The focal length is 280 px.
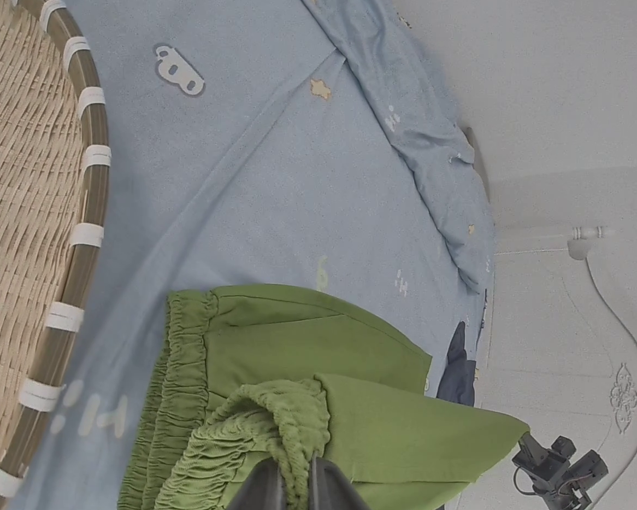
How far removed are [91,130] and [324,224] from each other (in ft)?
0.803

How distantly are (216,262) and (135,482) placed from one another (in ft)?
0.529

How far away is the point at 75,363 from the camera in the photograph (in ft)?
0.376

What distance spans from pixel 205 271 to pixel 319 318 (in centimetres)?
11.5

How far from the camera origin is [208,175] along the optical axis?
0.207 m

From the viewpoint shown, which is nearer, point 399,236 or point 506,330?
point 399,236

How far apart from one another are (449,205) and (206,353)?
2.005 feet

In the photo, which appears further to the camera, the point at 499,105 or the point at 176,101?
the point at 499,105

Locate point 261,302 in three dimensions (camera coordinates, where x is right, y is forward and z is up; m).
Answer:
(-0.043, 0.211, -0.035)

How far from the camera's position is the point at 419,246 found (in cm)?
53.6

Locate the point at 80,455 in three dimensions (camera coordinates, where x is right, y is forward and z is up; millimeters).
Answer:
(-138, 102, -109)

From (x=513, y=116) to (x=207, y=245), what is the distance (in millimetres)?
1663

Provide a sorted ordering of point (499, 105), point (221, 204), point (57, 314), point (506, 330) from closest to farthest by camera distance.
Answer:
point (57, 314), point (221, 204), point (506, 330), point (499, 105)

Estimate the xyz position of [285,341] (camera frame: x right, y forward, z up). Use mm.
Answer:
(-26, 223, -70)

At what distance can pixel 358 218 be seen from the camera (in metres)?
0.370

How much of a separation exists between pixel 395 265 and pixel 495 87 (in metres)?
1.341

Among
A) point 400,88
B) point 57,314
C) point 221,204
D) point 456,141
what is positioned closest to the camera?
point 57,314

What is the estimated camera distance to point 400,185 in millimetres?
494

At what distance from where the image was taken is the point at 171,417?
0.446 feet

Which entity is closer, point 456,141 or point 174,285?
point 174,285

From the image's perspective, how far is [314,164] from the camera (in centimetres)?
31.3

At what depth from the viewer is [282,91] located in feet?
0.946

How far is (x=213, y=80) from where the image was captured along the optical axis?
0.223 meters
